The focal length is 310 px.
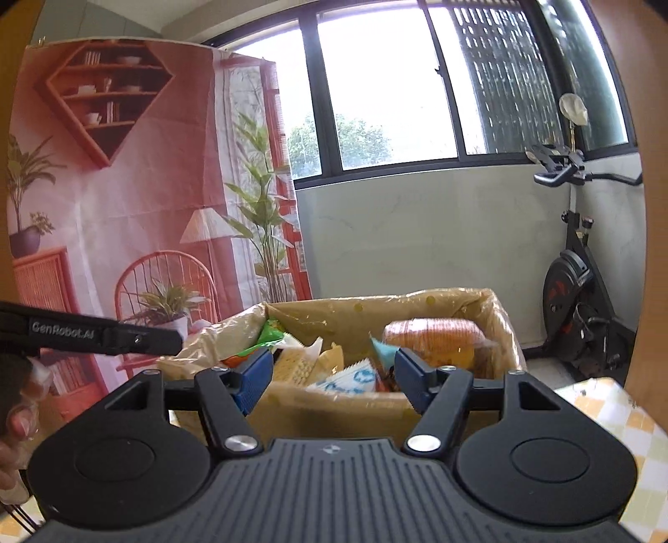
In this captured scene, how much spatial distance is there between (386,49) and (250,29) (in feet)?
3.319

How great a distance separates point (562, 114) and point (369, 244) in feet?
5.041

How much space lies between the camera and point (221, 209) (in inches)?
48.08

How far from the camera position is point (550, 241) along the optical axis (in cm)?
141.2

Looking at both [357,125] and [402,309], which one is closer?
[402,309]

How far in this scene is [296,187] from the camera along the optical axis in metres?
1.797

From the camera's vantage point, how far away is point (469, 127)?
158.8 cm

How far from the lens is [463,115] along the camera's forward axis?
158.1cm

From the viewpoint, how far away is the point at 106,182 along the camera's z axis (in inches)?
33.27

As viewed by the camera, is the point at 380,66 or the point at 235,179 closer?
the point at 235,179

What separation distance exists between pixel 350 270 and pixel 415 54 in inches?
56.74

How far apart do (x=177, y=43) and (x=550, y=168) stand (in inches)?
67.51

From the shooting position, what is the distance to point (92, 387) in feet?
2.575

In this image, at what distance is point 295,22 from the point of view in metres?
1.648

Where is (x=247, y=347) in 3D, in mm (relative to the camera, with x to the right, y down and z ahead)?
(-108, 93, 387)

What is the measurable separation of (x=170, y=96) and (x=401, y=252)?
53.63 inches

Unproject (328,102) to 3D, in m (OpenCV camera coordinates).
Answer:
(-0.015, -1.060, 1.696)

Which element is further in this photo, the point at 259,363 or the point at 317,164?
the point at 317,164

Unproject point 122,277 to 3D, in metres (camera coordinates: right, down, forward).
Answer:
(-0.727, 0.005, 0.911)

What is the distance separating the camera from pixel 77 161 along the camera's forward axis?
74.8 centimetres

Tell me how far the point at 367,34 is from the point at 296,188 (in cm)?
117.3

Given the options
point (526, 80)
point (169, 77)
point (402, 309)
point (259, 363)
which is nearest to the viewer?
point (259, 363)

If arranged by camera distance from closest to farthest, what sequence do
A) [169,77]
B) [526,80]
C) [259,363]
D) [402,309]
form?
[259,363], [402,309], [169,77], [526,80]
